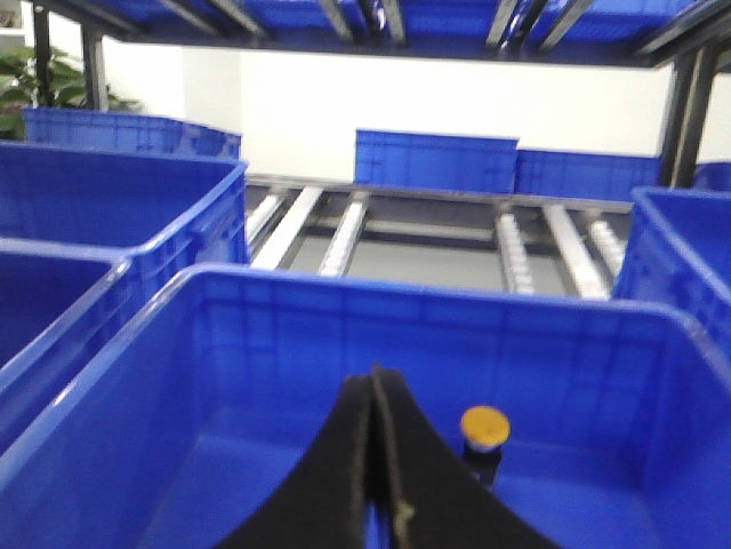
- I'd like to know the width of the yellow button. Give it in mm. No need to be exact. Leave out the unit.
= 38
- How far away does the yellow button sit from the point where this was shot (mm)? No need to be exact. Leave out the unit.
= 454
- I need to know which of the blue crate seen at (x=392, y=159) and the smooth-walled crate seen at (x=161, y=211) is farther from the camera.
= blue crate
